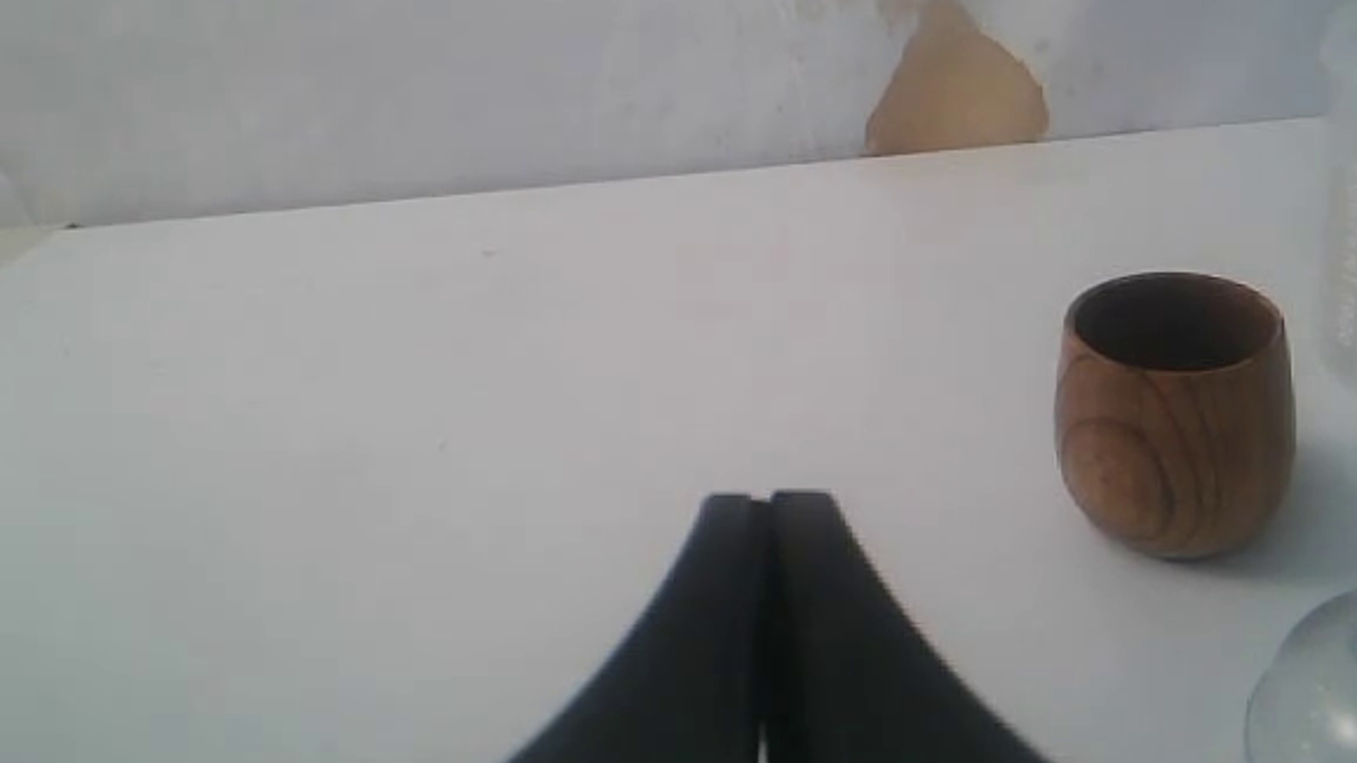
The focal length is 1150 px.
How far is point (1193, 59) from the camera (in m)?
0.685
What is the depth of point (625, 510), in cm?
43.3
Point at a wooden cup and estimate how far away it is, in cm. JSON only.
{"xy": [1177, 388], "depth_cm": 34.4}
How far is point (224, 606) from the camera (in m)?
0.412
